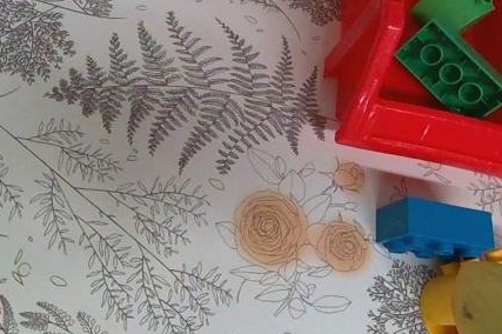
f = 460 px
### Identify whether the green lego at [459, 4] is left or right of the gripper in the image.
right

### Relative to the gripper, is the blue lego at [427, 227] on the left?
no

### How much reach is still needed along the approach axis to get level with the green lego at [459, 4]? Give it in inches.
9.0

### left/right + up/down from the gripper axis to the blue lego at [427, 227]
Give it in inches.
right by 4.0, down by 2.9

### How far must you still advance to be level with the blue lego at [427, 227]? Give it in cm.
11.0

